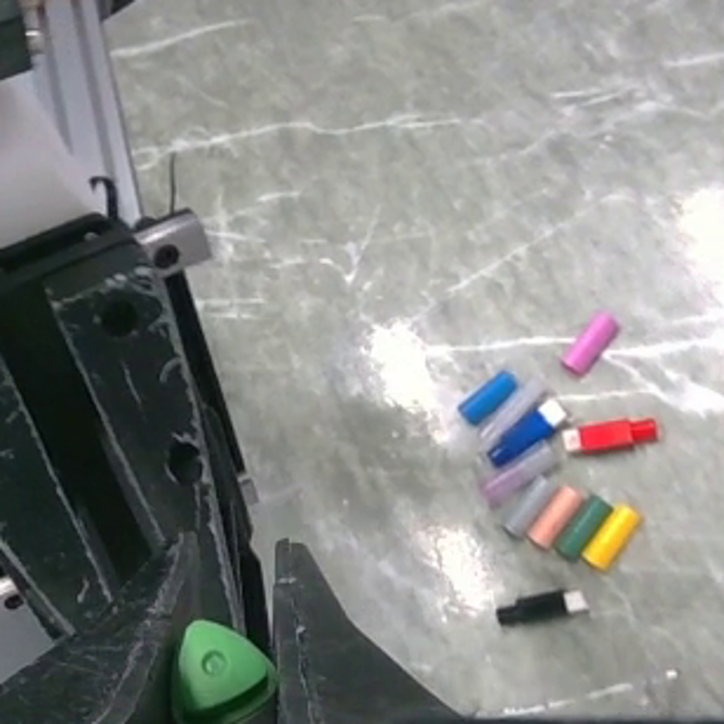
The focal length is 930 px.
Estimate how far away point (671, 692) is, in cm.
40.5
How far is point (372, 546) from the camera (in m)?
0.481
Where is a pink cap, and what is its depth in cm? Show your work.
Location: (598, 332)
Edge pixels: (569, 370), (613, 315)
Size in pixels = sqrt((613 - 569)**2 + (370 - 315)**2) = 70 px
Physical size ~ 3.3 cm
Distance from the camera = focal length * physical size / size in pixels = 930 * 3.3 / 70 = 43.8 cm
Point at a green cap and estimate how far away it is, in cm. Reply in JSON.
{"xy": [222, 682], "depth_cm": 11.2}
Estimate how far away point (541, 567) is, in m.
0.440
